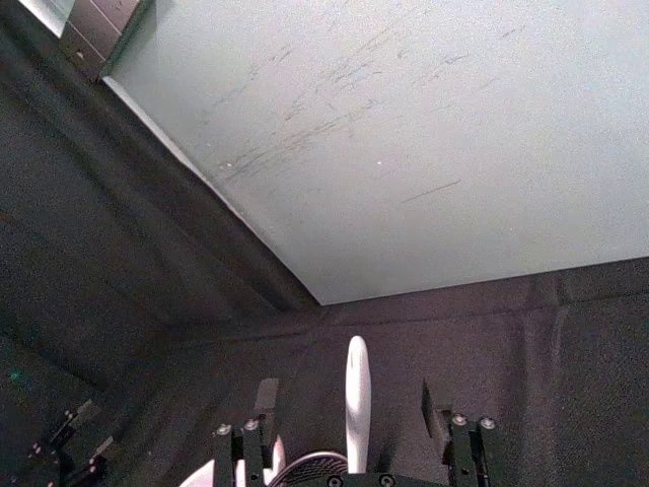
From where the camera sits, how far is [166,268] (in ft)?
3.04

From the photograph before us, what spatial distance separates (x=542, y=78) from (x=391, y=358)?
411mm

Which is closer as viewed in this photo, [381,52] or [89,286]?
[381,52]

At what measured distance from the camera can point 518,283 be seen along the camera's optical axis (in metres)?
0.37

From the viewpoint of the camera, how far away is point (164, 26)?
687 mm

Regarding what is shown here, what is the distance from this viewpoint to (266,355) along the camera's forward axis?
0.55m

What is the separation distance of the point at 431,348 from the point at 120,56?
2.568 feet

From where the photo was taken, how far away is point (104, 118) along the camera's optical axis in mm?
821

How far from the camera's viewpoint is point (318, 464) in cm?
24.1

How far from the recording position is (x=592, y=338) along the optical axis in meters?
0.29

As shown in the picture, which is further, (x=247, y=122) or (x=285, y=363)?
(x=247, y=122)

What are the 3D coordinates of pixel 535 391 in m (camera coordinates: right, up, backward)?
(0.153, -0.106, -0.287)

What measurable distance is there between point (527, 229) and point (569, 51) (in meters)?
0.29

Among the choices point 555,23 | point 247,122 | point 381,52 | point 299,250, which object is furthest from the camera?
point 299,250

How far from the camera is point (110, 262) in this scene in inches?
34.09

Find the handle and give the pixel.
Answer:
(355,405)

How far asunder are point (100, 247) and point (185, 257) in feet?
0.58

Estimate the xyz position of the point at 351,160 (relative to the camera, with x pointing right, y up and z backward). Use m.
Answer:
(0.050, 0.152, -0.731)
